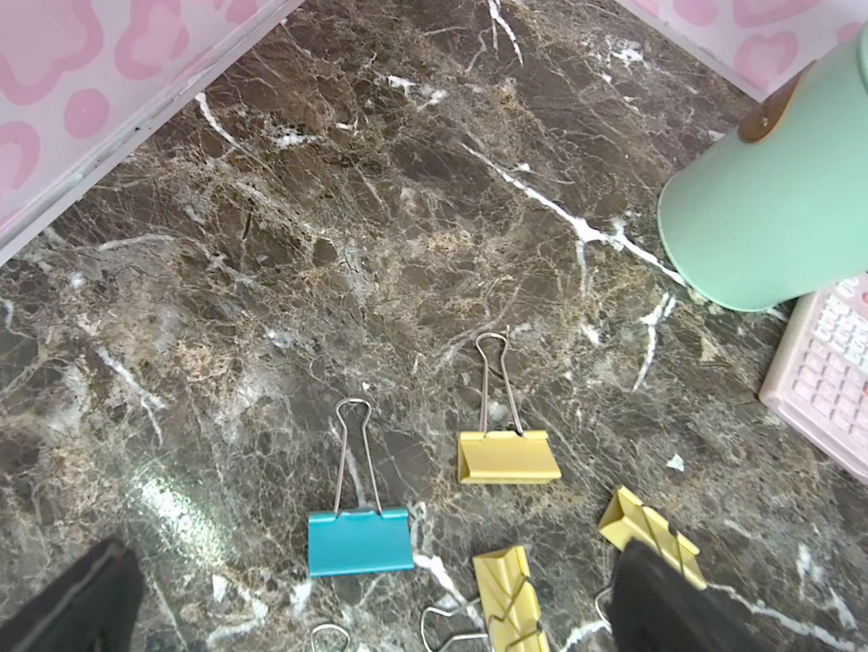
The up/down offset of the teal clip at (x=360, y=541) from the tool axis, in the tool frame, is 5 in down.
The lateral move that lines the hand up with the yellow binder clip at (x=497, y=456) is 3 in right.
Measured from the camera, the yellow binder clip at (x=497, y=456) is 10 in away.
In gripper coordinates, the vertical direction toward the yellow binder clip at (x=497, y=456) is down.
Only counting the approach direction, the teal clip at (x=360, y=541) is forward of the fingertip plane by 4 in.
